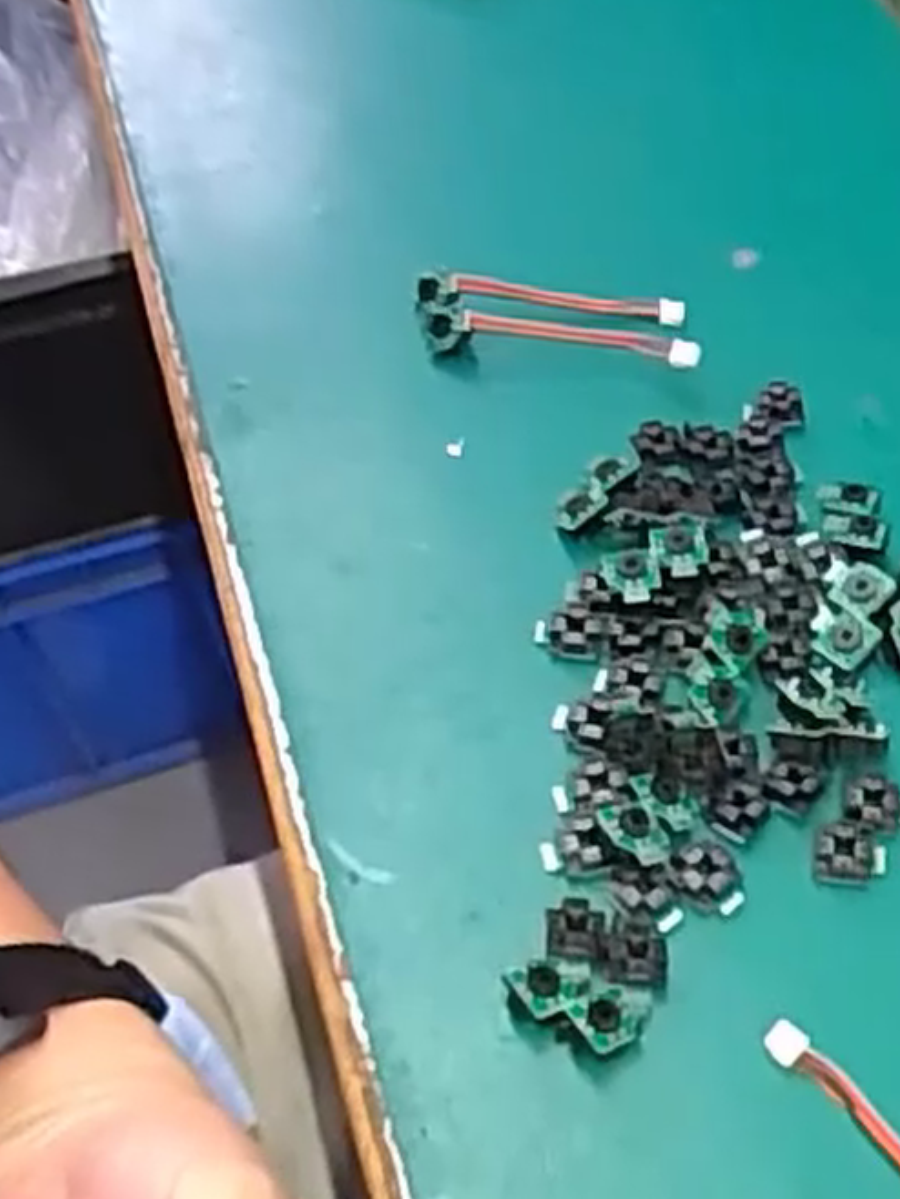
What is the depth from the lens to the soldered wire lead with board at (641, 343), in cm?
45.6
